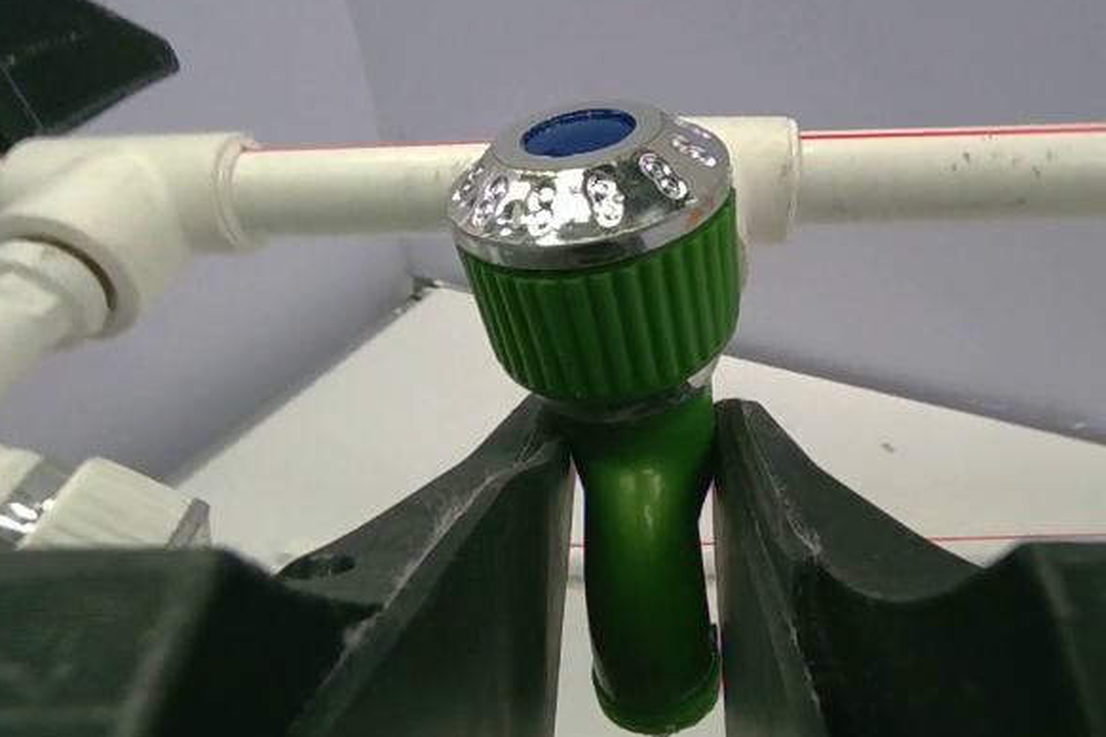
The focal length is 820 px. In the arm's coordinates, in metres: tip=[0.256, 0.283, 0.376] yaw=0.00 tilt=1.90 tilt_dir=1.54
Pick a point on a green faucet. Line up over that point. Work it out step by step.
Green faucet: pixel (595, 200)
Spot straight below the gripper: (645, 419)
Offset right in the picture ≈ -0.001 m
Offset up in the picture ≈ -0.023 m (as if seen from straight overhead; perspective puts the point's pixel above the landing spot)
Picture right, in the arm's axes = (cos(yaw), sin(yaw)) = (cos(0.00), sin(0.00)) = (1.000, 0.000)
Picture up, in the arm's axes = (-sin(yaw), cos(yaw)) = (0.000, 1.000)
Move = offset right · picture right + offset up · picture up = -0.001 · (1.000, 0.000) + (-0.023) · (0.000, 1.000) = (-0.001, -0.023) m
New position = tip + move = (0.256, 0.283) + (-0.001, -0.023) = (0.255, 0.260) m
Distance to move = √((-0.001)² + (-0.023)²) = 0.023 m
Lined up already (within 0.02 m)? 0.023 ≥ 0.02, so no
